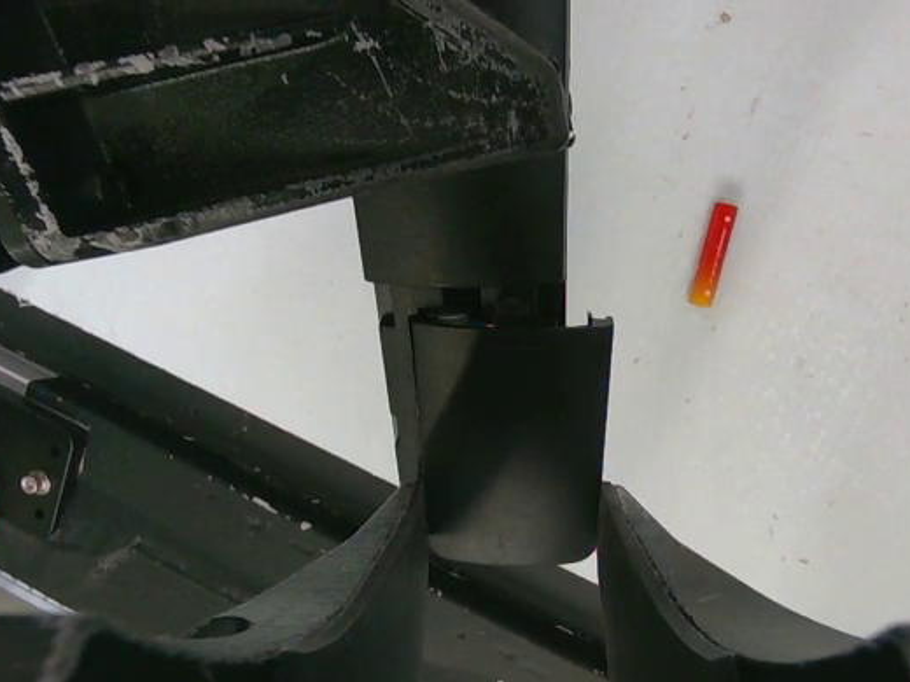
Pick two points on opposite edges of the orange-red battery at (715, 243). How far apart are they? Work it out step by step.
Real size ≈ 4.2 cm
Opposite edges: (699, 304), (727, 203)
Apparent size = √((727 − 699)² + (304 − 203)²) = 105 px
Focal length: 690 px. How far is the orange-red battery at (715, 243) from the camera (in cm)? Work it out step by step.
Depth = focal length × real size ÷ apparent size = 690 × 4.2 ÷ 105 = 27.6 cm
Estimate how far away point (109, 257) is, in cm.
35.0
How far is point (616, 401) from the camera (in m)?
0.311
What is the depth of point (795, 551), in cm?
30.8
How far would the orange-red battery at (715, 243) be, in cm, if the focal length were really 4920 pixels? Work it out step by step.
Depth = focal length × real size ÷ apparent size = 4920 × 4.2 ÷ 105 = 196.8 cm
